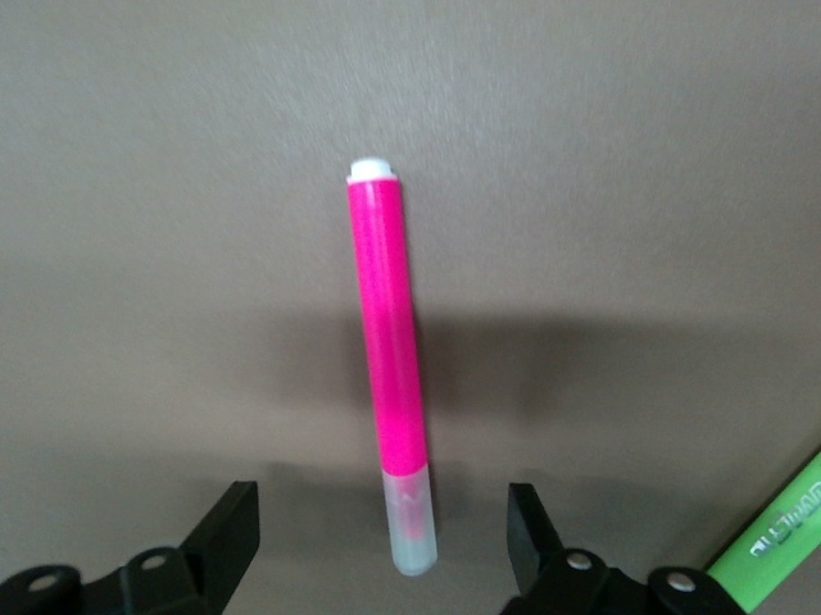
Before I do anything, I need to know how wide the pink marker is. Around 1.5 cm
Give me the depth of the pink marker. Around 15.0 cm
So how long's the pink marker? Around 13.4 cm
